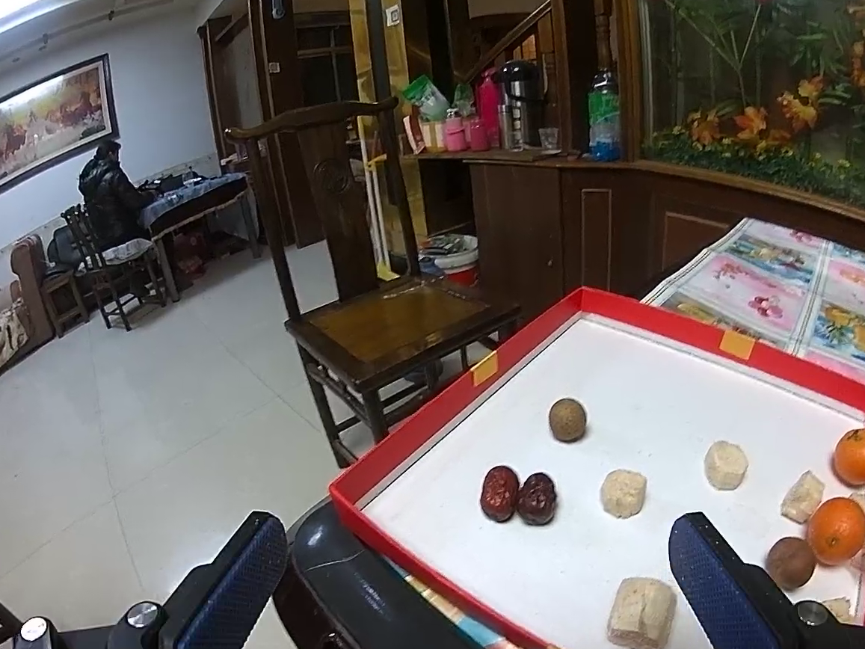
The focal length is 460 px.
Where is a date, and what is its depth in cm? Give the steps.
Location: (502, 484)
Endpoints: (495, 520), (504, 466)
Size in the image = √((504 − 495)² + (520 − 466)²) = 55 px
Real size ≈ 2.7 cm
Distance from the camera = focal length × real size ÷ size in the image = 460 × 2.7 ÷ 55 = 22.6 cm
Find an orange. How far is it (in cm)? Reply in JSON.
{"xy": [858, 457], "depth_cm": 19.8}
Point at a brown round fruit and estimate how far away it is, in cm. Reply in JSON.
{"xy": [788, 561], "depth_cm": 16.1}
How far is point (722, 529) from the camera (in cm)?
20.0
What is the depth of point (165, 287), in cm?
282.5
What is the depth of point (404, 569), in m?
0.202
